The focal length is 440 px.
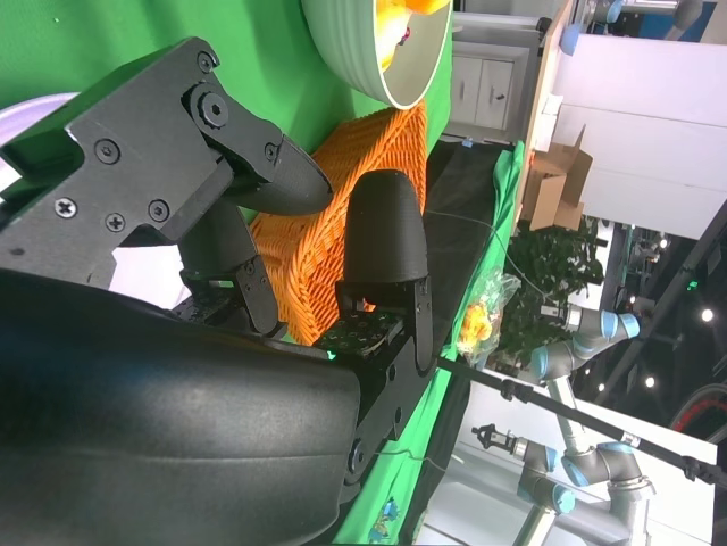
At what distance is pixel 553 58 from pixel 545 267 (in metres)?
2.423

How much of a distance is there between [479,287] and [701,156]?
1804mm

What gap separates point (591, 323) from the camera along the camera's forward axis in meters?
1.220

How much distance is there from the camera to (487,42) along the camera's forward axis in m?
2.035

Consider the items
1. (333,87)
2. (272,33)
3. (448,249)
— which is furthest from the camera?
(448,249)

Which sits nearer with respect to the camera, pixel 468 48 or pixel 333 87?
pixel 333 87

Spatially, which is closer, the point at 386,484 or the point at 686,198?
the point at 386,484

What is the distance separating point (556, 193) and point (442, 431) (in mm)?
1557

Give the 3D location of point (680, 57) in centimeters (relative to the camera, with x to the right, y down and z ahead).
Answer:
(136.4, -93.7, 191.1)

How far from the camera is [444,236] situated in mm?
1190

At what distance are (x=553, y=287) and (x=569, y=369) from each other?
275.0cm

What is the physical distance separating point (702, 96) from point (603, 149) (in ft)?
1.496

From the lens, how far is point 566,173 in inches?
88.67

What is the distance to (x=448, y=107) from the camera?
0.865 meters

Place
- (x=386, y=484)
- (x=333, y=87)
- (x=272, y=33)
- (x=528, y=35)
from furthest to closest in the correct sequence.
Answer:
(x=528, y=35), (x=386, y=484), (x=333, y=87), (x=272, y=33)

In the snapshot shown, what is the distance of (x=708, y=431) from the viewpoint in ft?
12.205

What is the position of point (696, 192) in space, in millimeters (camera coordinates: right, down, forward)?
(1734, -418, 2311)

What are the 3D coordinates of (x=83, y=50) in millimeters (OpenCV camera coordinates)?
(-152, -118, 232)

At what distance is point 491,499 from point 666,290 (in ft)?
11.950

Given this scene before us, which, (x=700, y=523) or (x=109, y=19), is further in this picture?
(x=700, y=523)

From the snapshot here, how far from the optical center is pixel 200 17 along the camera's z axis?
0.296 meters

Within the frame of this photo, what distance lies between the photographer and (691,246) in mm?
4019

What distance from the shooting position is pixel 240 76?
1.128ft
